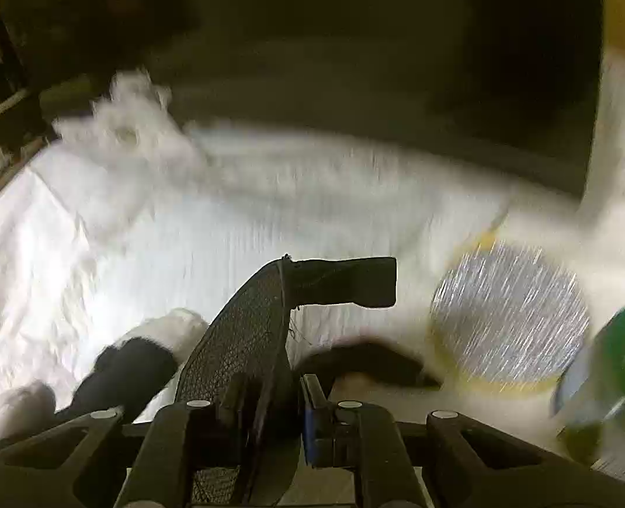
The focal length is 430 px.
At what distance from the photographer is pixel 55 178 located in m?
0.51

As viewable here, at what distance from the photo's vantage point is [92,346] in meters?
0.35

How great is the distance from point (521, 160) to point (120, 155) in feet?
1.40

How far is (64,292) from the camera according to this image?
1.273ft

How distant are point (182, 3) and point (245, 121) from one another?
0.407 ft

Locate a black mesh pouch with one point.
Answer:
(243, 342)

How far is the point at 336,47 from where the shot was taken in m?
0.27

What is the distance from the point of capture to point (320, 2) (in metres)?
0.25

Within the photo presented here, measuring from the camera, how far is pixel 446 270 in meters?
0.31

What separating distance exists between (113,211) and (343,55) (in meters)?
0.27

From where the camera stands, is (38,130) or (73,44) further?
(38,130)

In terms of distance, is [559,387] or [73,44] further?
[73,44]

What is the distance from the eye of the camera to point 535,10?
0.570ft

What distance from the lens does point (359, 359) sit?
27.8 cm

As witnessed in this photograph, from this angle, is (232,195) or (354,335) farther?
(232,195)

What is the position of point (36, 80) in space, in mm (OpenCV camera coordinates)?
(-423, -280, 547)

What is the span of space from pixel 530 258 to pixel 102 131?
0.49m

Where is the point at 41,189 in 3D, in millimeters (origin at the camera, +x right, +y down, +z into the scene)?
(-361, -92, 504)
